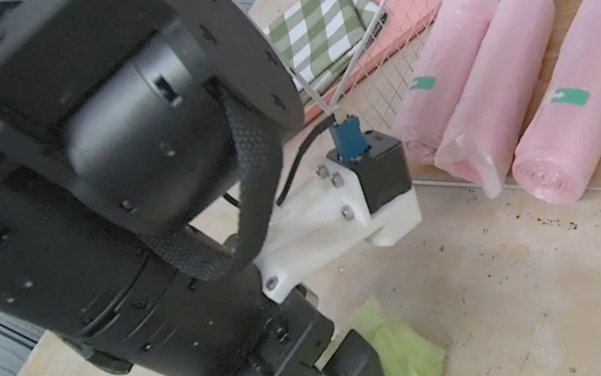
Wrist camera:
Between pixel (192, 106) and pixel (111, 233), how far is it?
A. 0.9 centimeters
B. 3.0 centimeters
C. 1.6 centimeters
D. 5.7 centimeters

D

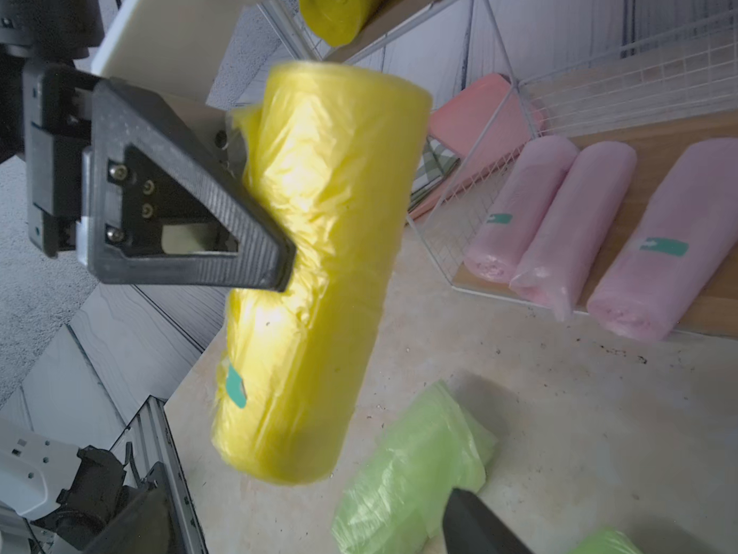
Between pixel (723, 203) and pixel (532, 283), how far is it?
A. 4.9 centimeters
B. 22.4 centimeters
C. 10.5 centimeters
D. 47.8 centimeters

C

